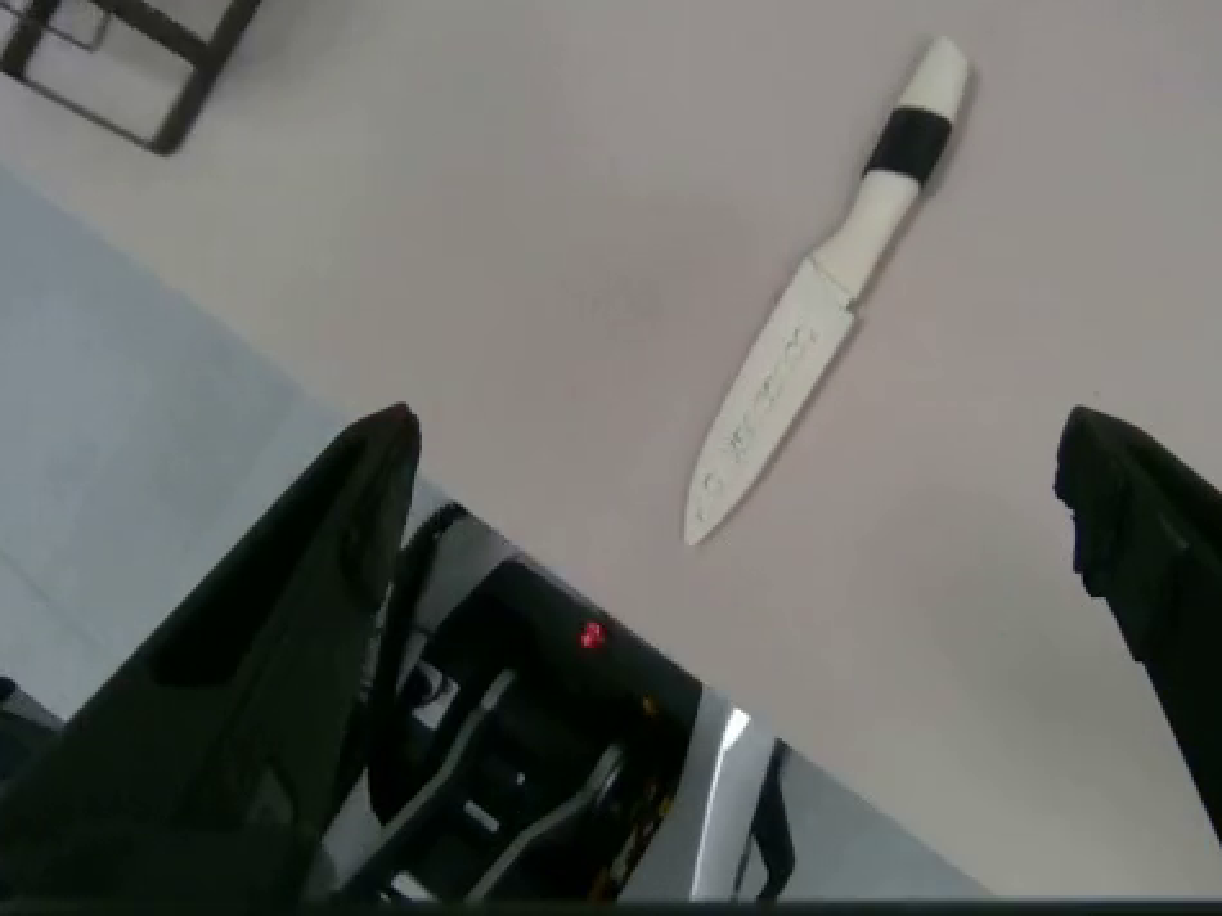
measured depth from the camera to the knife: 303 millimeters
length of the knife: 198 millimeters
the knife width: 24 millimeters
